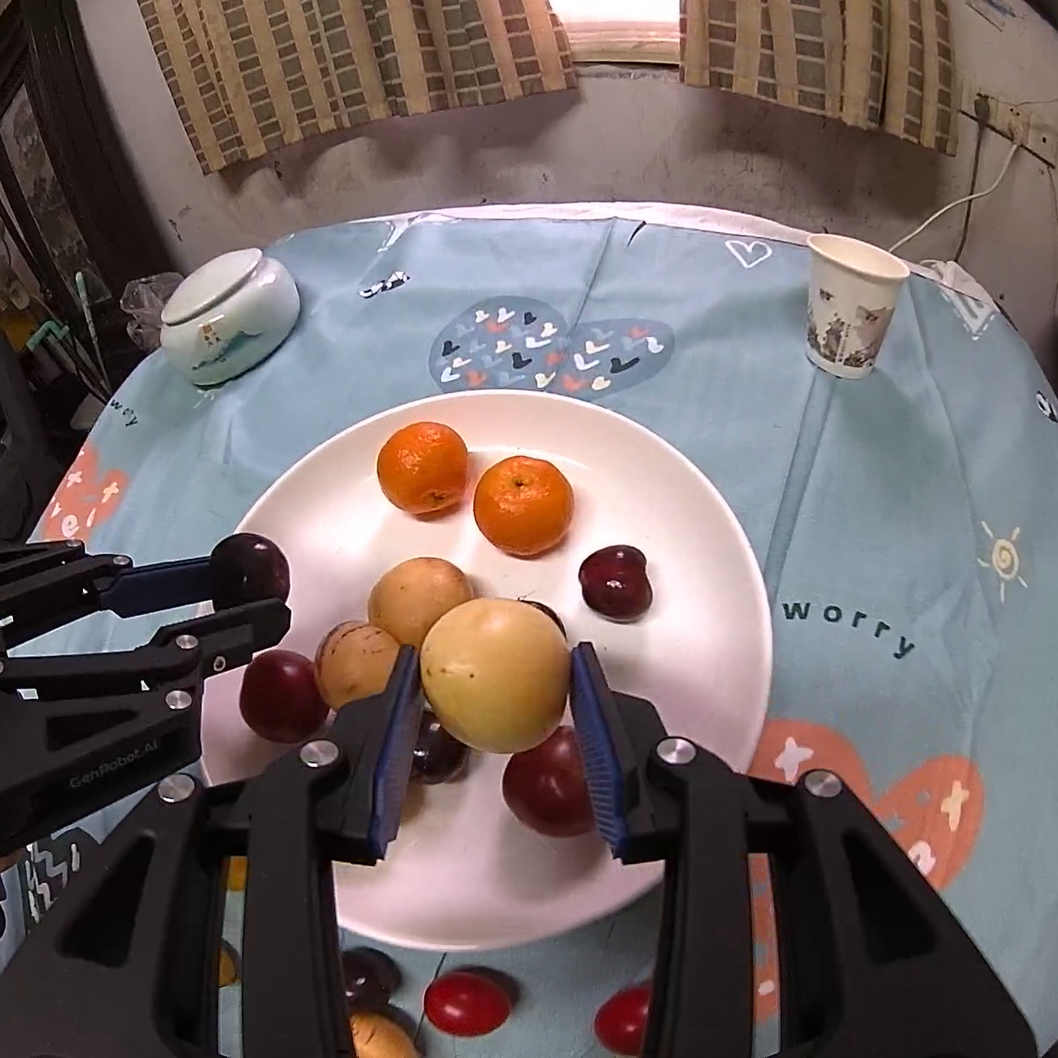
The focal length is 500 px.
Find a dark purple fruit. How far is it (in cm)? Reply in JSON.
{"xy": [612, 574], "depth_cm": 19.6}
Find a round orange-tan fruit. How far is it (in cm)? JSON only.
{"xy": [522, 494], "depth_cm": 21.2}
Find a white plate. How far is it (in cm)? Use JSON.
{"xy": [467, 880], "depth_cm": 15.6}
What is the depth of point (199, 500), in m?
0.30
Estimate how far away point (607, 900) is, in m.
0.13
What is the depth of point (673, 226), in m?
0.39
